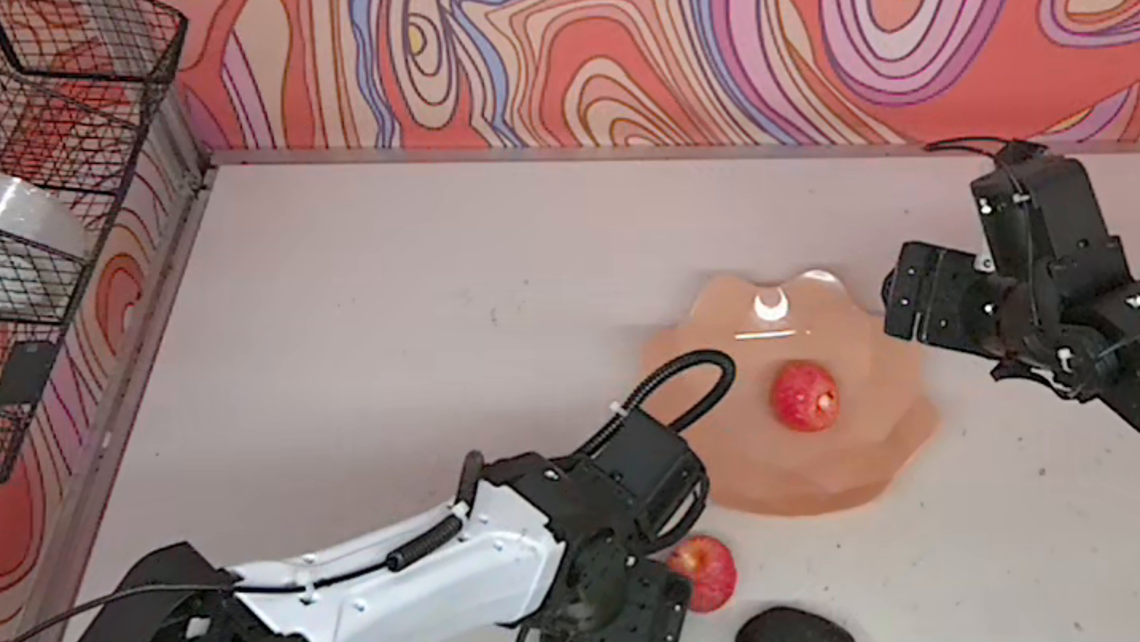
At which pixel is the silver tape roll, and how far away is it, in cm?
(40, 212), 75.0 cm
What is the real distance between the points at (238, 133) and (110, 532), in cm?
46.7
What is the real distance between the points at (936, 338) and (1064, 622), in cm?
29.7
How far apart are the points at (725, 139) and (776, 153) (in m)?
0.058
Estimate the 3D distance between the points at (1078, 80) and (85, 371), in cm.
101.1
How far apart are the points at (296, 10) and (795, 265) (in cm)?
54.5
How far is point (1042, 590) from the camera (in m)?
0.950
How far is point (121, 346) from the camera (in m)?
1.129
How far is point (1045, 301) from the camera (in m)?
0.674
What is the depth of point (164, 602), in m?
0.461
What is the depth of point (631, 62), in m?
1.196
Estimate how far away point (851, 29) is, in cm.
117.3
